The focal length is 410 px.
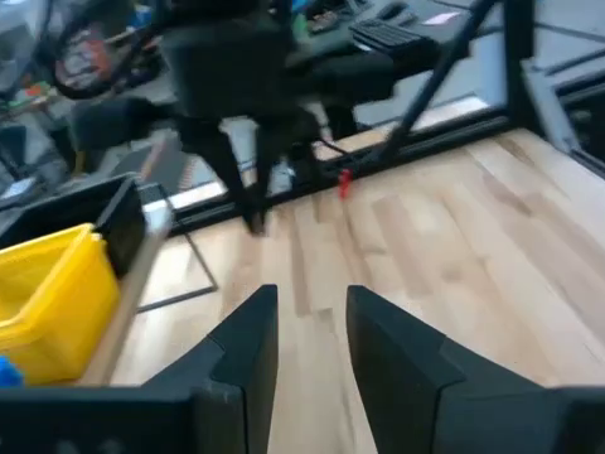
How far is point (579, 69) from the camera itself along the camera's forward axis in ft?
2.411

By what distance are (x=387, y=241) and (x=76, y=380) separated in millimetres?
395

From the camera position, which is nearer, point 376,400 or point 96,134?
point 376,400

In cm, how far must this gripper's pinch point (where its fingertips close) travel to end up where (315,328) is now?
36.9

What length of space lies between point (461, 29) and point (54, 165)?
4579 millimetres

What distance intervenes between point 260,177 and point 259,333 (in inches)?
7.49

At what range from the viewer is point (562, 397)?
38 mm

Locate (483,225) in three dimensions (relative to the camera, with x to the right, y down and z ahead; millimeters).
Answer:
(224, -2, 522)

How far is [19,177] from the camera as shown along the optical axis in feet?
13.176

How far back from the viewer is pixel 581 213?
1.600 feet

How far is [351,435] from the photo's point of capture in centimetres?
35.6

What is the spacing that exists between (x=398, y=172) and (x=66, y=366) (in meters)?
0.556

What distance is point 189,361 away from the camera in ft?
0.211

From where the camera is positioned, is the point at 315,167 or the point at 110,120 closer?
the point at 110,120

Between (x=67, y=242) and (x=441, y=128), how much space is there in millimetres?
617

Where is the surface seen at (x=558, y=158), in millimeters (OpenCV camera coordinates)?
(353, -95, 585)

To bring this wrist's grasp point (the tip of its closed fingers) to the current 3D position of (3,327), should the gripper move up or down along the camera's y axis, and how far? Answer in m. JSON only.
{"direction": "down", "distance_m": 0.045}

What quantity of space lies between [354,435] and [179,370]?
0.339m

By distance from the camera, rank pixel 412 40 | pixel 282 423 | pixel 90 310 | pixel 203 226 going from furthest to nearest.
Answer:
pixel 412 40 → pixel 203 226 → pixel 282 423 → pixel 90 310

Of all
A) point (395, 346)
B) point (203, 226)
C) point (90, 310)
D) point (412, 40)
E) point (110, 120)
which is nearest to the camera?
point (395, 346)

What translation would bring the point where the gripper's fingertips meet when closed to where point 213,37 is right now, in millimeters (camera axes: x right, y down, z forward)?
(-47, -113, 88)

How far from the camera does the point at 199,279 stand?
60.9 centimetres

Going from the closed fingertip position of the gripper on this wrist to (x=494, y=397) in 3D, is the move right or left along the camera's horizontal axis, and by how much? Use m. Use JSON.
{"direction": "right", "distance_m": 0.019}

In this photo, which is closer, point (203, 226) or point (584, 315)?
point (584, 315)

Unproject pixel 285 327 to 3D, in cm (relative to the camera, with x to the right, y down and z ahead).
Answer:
(-2.1, 11.9, 48.2)

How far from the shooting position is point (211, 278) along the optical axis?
0.583m

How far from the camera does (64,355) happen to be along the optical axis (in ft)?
0.929
